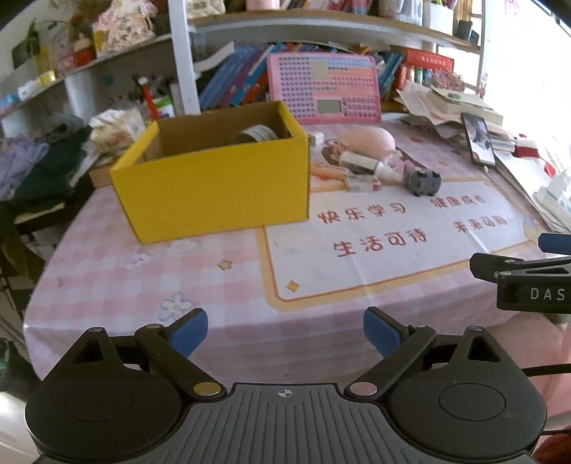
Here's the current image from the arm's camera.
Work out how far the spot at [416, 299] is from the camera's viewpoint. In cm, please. I'd estimate 26.1 cm.
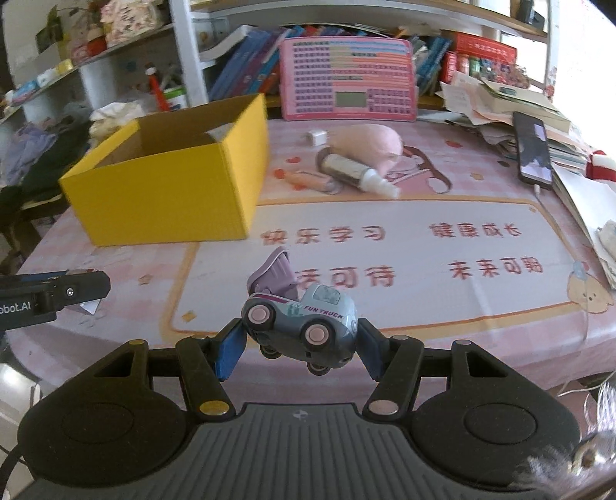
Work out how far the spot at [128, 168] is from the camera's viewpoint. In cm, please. I'd estimate 25.6 cm.
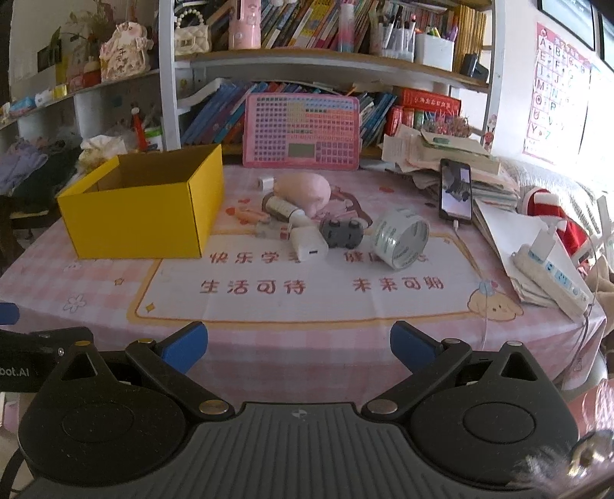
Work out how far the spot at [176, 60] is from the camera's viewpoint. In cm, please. I'd estimate 60.3 cm.
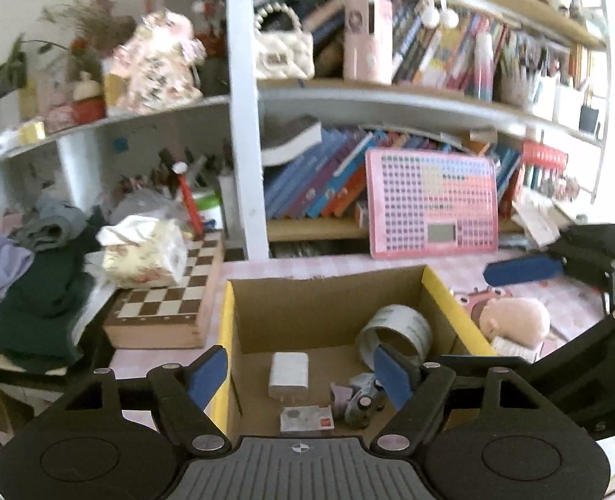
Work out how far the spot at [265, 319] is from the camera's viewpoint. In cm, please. I'd estimate 36.3 cm.
